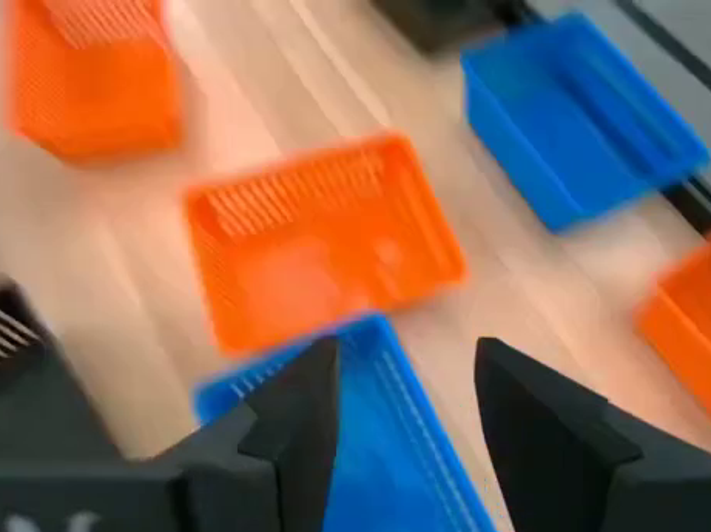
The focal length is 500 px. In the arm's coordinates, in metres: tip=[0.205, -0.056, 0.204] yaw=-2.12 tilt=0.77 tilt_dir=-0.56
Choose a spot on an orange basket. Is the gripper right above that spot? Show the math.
Orange basket: pixel (324, 241)
Going straight down, the gripper lands at: (371, 447)
Gap right in the picture ≈ -0.033 m
Gap up in the picture ≈ 0.140 m
Picture right, in the arm's axes = (cos(yaw), sin(yaw)) = (cos(-2.12), sin(-2.12)) = (-0.522, -0.853)
Picture up, in the arm's axes = (-sin(yaw), cos(yaw)) = (0.853, -0.522)
Move = gap right × picture right + gap up × picture up = -0.033 × (-0.522, -0.853) + 0.140 × (0.853, -0.522) = (0.137, -0.045) m
Goal = tip + move = (0.205, -0.056) + (0.137, -0.045) = (0.342, -0.101) m
Distance to move = √(0.137² + (-0.045)²) = 0.144 m
Lined up (within 0.02 m)? 0.144 ≥ 0.02, so no
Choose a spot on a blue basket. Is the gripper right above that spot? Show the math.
Blue basket: pixel (582, 131)
Going straight down, the gripper lands at: (371, 447)
Gap right in the picture ≈ 0.173 m
Gap up in the picture ≈ 0.243 m
Picture right, in the arm's axes = (cos(yaw), sin(yaw)) = (cos(-2.12), sin(-2.12)) = (-0.522, -0.853)
Picture up, in the arm's axes = (-sin(yaw), cos(yaw)) = (0.853, -0.522)
Move = gap right × picture right + gap up × picture up = 0.173 × (-0.522, -0.853) + 0.243 × (0.853, -0.522) = (0.117, -0.274) m
Goal = tip + move = (0.205, -0.056) + (0.117, -0.274) = (0.322, -0.330) m
Distance to move = √(0.117² + (-0.274)²) = 0.298 m
Lined up (within 0.02 m)? 0.298 ≥ 0.02, so no
